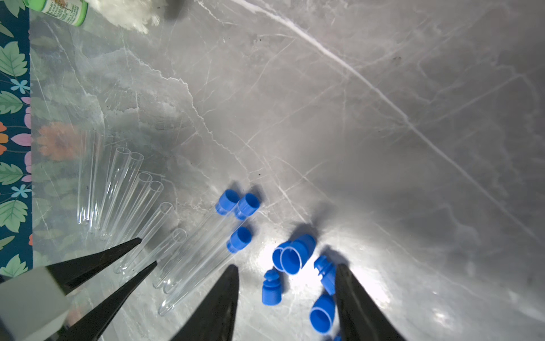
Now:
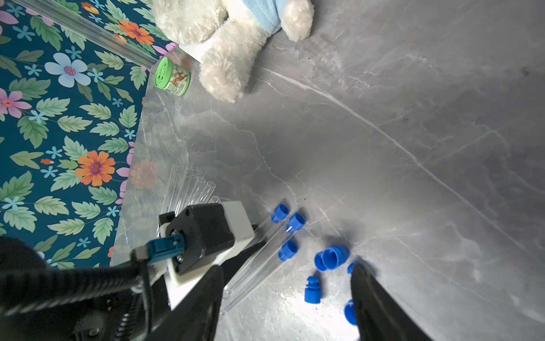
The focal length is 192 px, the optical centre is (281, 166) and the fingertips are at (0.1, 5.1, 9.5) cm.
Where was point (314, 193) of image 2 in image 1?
[271, 167]
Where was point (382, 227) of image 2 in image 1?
[358, 210]
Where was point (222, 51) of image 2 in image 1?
out of view
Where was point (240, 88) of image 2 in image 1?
[150, 6]
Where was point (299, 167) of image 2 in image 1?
[250, 131]
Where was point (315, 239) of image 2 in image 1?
[273, 226]
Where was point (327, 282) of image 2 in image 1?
[290, 276]
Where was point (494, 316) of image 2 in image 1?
[486, 314]
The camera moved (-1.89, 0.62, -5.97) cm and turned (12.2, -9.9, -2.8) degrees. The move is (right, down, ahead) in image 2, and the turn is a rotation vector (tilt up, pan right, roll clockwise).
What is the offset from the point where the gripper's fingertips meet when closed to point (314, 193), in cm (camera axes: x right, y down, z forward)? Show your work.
In image 1: (271, 167)
Lens distortion: small, but non-square pixels can throw off triangulation
Depth by eye ≈ 21.4 cm
Right of the camera = (x - centre x) × depth / focal length = (314 - 281) × 21.4 / 192 = 3.7 cm
Down from the camera = (y - centre y) × depth / focal length = (193 - 166) × 21.4 / 192 = 3.0 cm
From the fingertips = (right, down, depth) - fingertips = (3.7, 3.0, 21.4) - (0.1, 5.1, 9.5) = (3.6, -2.1, 11.9) cm
Is that point where the fingertips would close? no
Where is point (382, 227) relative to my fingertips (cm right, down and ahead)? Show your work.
In image 1: (358, 210)
Lens distortion: small
Without the rotation = (358, 210) rotated by (-12.2, 9.9, 2.8) degrees = (405, 268)
Shift in y = 268 - 227 = 41 px
Pixels from centre = 268 - 166 = 102 px
Depth = (focal length × move down - pixels from centre × move ahead) / shift = (192 × 0.62 - 102 × (-5.97)) / 41 = (119.04 - (-608.94)) / 41 = 727.98 / 41 = 17.8 cm
Right of the camera ≈ 9.4 cm
Down from the camera ≈ 5.3 cm
From the fingertips = (right, down, depth) - fingertips = (9.4, 5.3, 17.8) - (0.1, 5.1, 9.5) = (9.3, 0.2, 8.3) cm
Is that point where the fingertips would close? no
